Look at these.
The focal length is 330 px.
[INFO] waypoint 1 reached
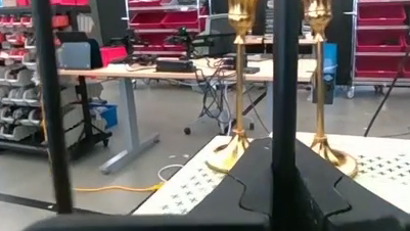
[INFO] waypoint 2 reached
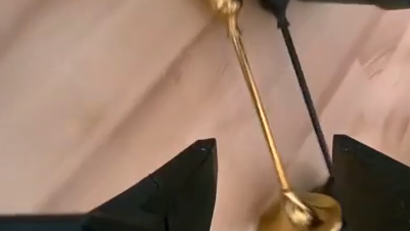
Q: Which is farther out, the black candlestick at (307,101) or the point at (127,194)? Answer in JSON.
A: {"value": "black candlestick at (307,101)"}
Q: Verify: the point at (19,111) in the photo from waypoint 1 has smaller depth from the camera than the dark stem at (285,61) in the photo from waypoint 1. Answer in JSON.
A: {"value": false}
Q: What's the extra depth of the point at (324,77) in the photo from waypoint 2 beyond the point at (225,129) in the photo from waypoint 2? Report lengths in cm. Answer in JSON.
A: {"value_cm": 6}
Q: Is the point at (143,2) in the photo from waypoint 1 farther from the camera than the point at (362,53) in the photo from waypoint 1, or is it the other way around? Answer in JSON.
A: {"value": "point at (143,2) in the photo from waypoint 1"}
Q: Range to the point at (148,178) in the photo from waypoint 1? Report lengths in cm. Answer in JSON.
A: {"value_cm": 247}
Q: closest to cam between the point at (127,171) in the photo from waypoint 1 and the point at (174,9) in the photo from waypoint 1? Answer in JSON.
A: {"value": "point at (127,171) in the photo from waypoint 1"}
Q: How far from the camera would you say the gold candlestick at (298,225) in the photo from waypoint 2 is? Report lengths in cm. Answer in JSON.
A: {"value_cm": 26}
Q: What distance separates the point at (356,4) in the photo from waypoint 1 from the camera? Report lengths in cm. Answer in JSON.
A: {"value_cm": 384}
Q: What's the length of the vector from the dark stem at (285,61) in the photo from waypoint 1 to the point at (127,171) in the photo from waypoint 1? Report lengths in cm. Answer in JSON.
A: {"value_cm": 261}
